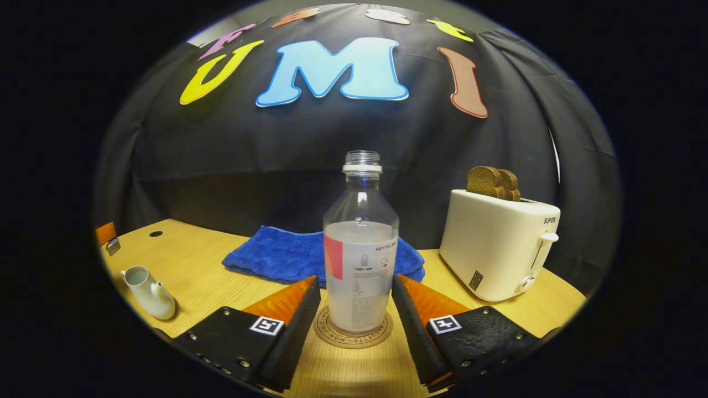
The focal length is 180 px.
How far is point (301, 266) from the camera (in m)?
0.257
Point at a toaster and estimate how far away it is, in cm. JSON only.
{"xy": [500, 236], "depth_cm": 15.9}
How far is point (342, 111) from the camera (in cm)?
32.4
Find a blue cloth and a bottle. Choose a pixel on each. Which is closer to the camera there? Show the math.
Blue cloth: at (279, 256), depth ≈ 27.9 cm
Bottle: at (360, 217), depth ≈ 10.9 cm
Compare the depths: 10.9 < 27.9
Closer: bottle
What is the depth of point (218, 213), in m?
0.376
